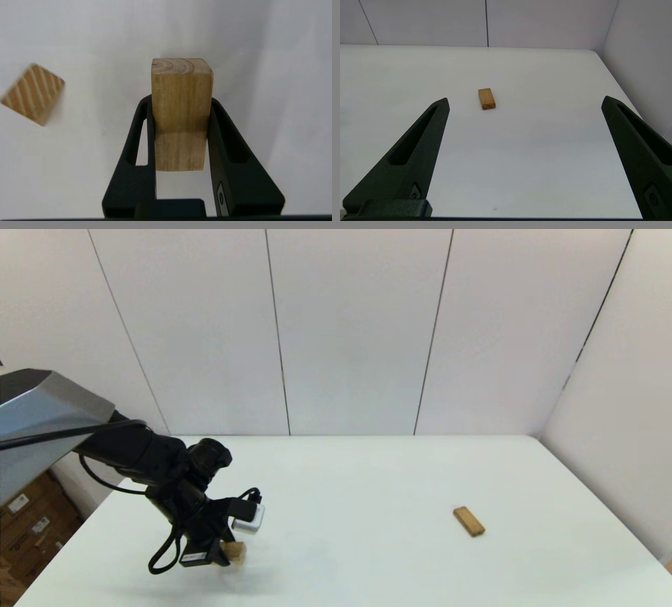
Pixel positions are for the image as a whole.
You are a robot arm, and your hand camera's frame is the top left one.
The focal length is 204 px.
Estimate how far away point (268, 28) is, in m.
0.126
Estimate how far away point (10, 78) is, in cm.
15.1
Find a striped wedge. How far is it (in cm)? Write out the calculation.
Location: (32, 94)
Edge pixels: (21, 114), (46, 69)
Span in pixels = √((46 − 21)² + (114 − 69)²) = 51 px
Physical span ≈ 3.6 cm
Depth = focal length × physical span ÷ span in pixels = 204 × 3.6 ÷ 51 = 14.4 cm
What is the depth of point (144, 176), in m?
0.072
